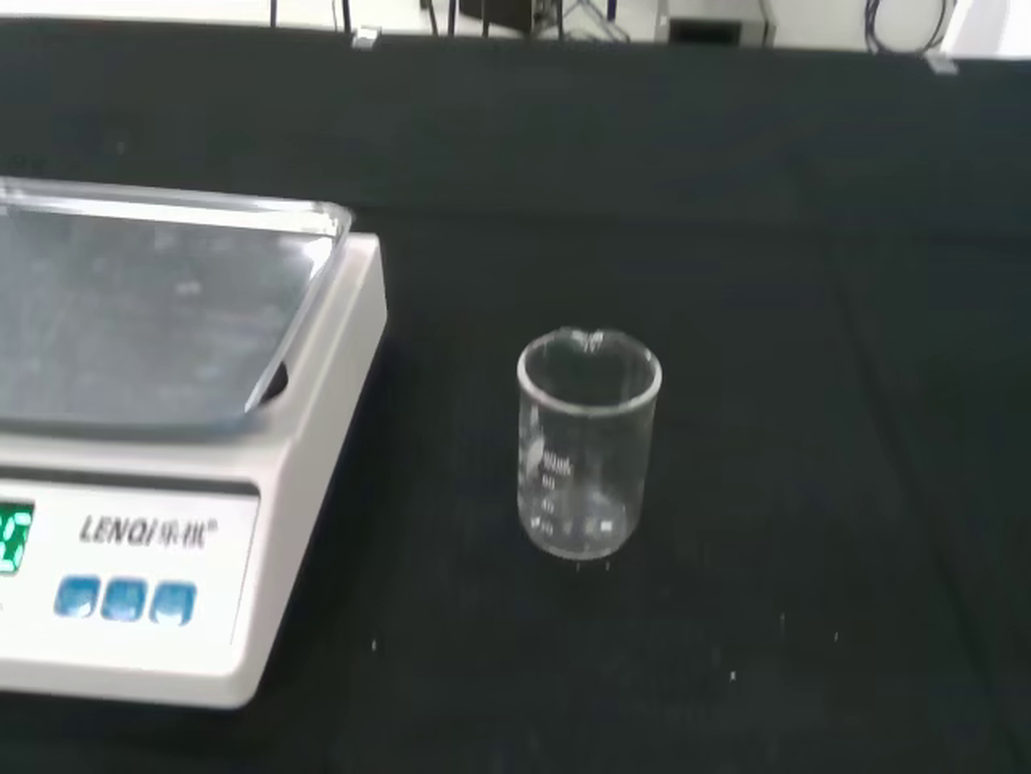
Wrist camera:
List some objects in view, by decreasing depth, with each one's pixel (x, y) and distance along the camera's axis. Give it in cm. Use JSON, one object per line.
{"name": "clear glass beaker", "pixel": [588, 399], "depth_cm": 39.2}
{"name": "white digital scale", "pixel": [181, 386], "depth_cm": 35.6}

